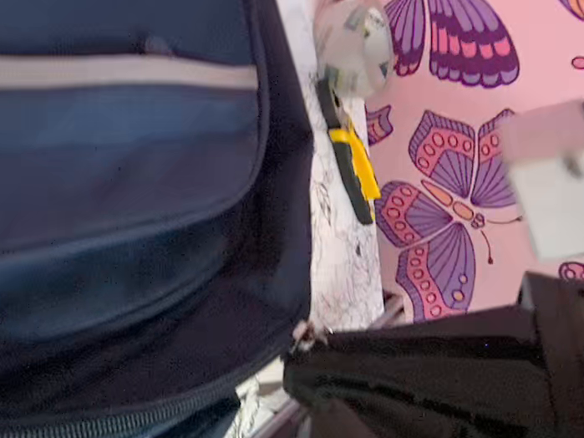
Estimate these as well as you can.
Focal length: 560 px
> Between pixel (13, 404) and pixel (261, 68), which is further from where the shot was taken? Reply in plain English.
Of the two, pixel (261, 68) and pixel (13, 404), the farther is pixel (261, 68).
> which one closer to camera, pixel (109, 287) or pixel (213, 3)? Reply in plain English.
Weighing pixel (109, 287) against pixel (213, 3) for camera distance, the nearer is pixel (109, 287).
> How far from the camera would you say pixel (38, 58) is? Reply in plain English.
The range from the camera to pixel (38, 58) is 16.8 cm.
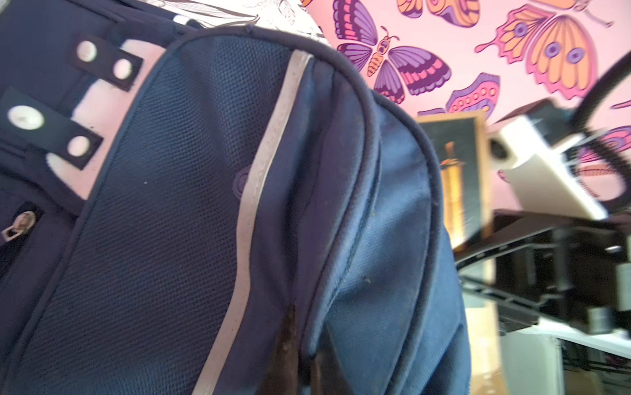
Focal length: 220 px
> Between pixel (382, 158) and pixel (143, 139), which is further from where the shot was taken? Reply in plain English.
Of the two, pixel (143, 139) and pixel (382, 158), the farther is pixel (143, 139).
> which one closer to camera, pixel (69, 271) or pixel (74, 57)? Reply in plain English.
Weighing pixel (69, 271) against pixel (74, 57) for camera distance, the nearer is pixel (69, 271).
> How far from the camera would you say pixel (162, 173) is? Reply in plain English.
The range from the camera to pixel (162, 173) is 11.5 cm.
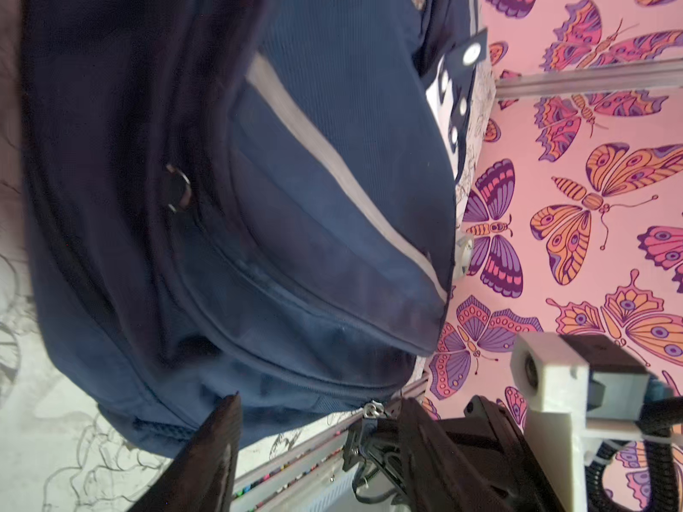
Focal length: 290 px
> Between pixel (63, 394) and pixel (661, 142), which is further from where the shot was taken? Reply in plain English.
Of the two, pixel (661, 142) and pixel (63, 394), the farther is pixel (661, 142).
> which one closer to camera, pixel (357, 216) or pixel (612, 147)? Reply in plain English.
Weighing pixel (357, 216) against pixel (612, 147) for camera distance, the nearer is pixel (357, 216).
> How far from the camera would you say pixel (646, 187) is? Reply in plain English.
The range from the camera to pixel (646, 187) is 63.4 cm.
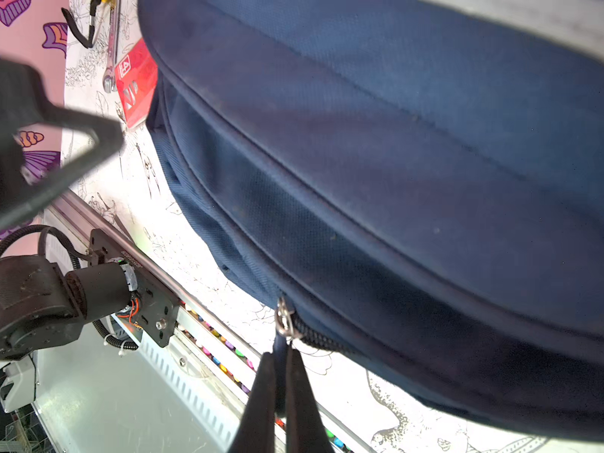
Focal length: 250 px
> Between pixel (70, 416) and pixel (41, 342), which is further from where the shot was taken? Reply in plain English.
Of the two, pixel (41, 342) and pixel (70, 416), the farther is pixel (70, 416).
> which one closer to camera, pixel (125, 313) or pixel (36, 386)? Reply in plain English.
Weighing pixel (125, 313) against pixel (36, 386) for camera distance, the nearer is pixel (125, 313).
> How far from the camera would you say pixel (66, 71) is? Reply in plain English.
The range from the camera to pixel (66, 71) is 36.2 cm.
